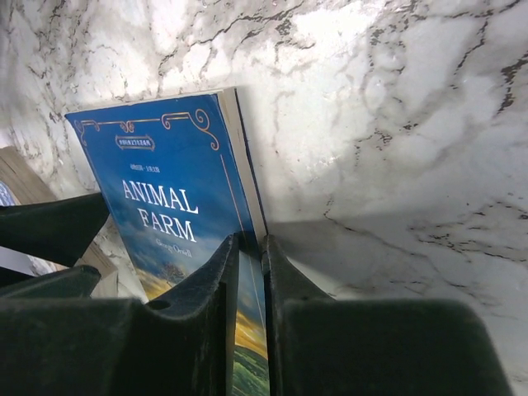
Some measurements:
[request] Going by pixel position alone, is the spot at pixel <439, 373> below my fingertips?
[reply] yes
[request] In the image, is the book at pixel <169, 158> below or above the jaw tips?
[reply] above
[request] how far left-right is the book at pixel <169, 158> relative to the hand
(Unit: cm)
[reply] 4.0 to the left
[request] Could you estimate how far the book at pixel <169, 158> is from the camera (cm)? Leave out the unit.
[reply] 15.3
